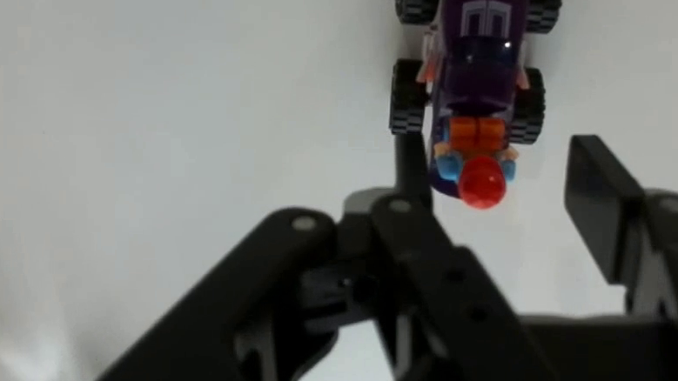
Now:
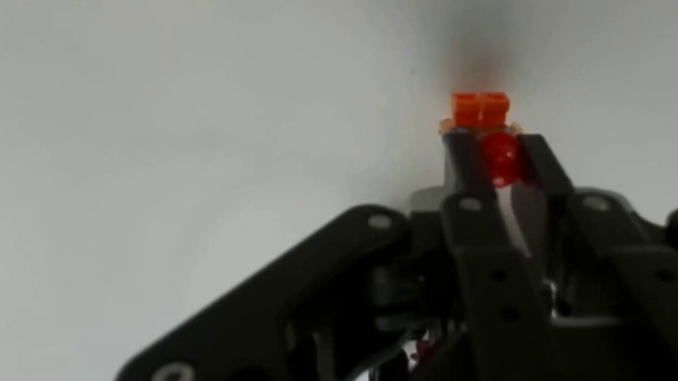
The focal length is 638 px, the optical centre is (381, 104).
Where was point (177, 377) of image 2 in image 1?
on the gripper
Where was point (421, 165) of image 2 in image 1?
out of view
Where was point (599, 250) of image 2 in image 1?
on the gripper
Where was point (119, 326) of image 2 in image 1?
[163, 37]
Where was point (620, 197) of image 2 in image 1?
on the gripper
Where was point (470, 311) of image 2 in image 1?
on the gripper
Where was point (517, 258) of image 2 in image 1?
on the gripper
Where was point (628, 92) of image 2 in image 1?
out of view
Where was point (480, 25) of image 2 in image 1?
out of view
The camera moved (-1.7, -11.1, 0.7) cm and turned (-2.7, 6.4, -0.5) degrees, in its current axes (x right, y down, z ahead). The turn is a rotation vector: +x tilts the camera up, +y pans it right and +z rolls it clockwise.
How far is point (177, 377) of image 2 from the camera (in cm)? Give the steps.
Same point in image 1: it moves with the camera, so can't triangulate
Depth ≈ 8.3 cm
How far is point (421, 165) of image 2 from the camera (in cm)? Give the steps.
Same point in image 1: out of view, so can't triangulate
Depth ≈ 19.7 cm
